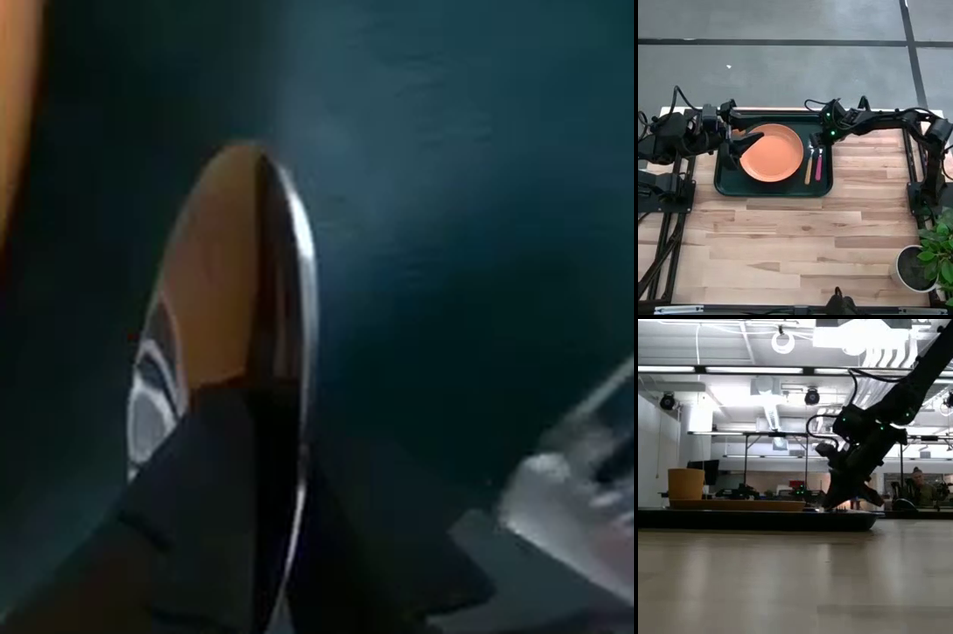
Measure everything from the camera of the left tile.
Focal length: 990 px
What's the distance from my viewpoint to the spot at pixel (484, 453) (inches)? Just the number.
5.0
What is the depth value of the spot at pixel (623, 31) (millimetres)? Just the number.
118
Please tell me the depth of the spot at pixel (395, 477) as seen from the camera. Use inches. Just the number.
3.3
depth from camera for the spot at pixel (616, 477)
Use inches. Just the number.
4.8
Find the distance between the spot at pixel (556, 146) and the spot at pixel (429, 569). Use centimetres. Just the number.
6.8
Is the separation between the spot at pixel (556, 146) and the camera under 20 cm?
yes
